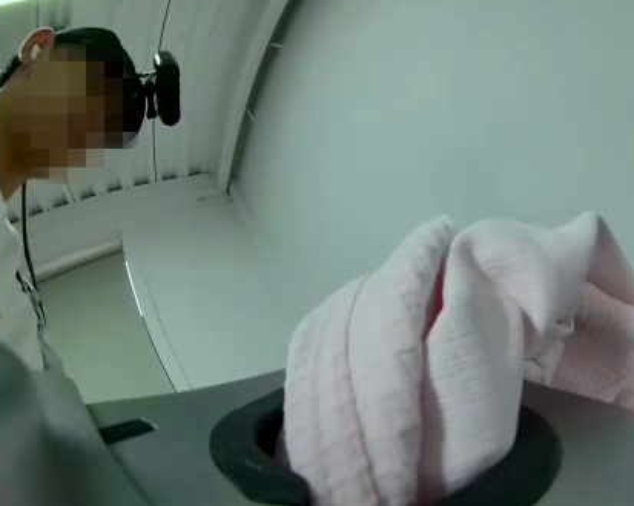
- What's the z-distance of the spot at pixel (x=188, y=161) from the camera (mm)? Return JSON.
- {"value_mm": 1979}
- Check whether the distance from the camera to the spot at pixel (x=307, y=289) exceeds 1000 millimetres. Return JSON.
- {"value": true}
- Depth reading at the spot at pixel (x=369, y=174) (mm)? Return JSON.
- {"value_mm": 994}
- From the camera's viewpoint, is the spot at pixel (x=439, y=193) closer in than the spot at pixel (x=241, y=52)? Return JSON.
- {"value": true}
